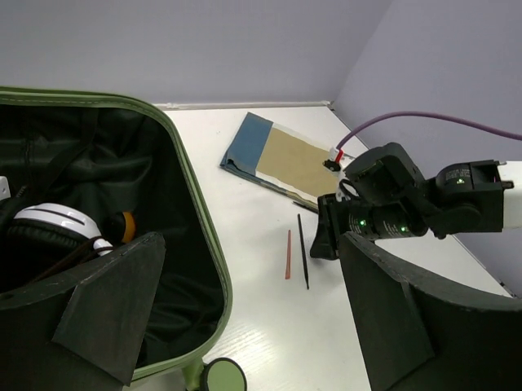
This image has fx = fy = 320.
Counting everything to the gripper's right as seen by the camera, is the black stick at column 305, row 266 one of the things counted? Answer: Yes
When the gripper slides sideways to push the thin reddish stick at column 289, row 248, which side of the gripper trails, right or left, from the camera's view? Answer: Left
